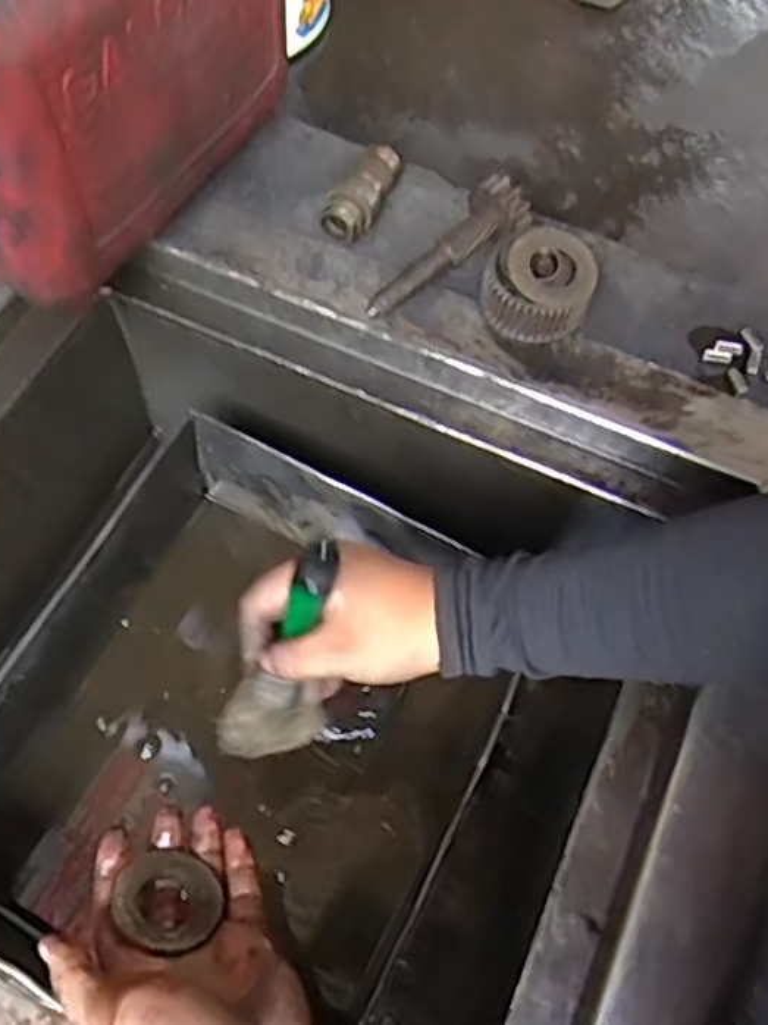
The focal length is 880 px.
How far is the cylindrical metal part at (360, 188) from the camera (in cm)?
54.6
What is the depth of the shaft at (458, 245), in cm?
52.7
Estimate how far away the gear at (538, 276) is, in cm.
51.5
